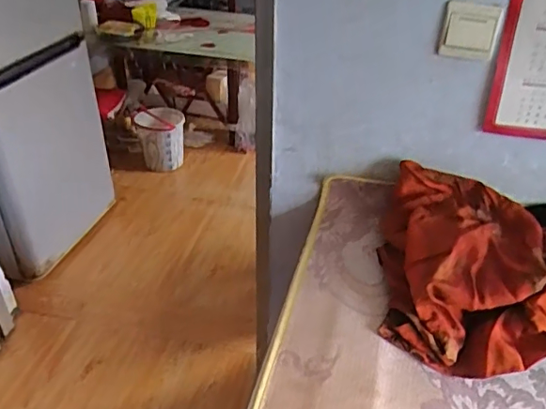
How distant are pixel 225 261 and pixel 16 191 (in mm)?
737

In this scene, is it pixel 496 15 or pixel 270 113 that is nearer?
pixel 496 15

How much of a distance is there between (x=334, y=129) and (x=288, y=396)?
481mm

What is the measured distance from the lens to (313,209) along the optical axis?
107.8 centimetres

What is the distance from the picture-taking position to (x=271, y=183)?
108.8cm

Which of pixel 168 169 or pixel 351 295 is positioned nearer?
pixel 351 295

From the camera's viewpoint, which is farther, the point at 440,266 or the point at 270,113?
the point at 270,113

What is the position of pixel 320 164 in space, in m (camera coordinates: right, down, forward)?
(0.093, -0.078, 1.024)

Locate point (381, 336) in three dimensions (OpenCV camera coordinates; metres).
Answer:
(0.164, 0.201, 0.797)

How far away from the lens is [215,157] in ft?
8.350

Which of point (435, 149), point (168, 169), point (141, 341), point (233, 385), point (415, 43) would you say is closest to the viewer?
point (415, 43)

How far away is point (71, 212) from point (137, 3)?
34.51 inches

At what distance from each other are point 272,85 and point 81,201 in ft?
3.592

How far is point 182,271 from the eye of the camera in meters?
1.947

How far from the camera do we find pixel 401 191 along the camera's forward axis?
0.956 meters

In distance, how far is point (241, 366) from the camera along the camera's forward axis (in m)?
1.586

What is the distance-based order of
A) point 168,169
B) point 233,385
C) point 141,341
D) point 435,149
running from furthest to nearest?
point 168,169
point 141,341
point 233,385
point 435,149

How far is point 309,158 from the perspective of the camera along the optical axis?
1.022m

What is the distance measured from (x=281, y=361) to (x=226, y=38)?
62.89 inches

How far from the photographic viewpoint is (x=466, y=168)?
0.972 meters

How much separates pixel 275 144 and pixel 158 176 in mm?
1488

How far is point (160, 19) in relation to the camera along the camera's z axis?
2.119 metres

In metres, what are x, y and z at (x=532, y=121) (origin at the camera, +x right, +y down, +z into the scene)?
(0.443, -0.142, 0.881)
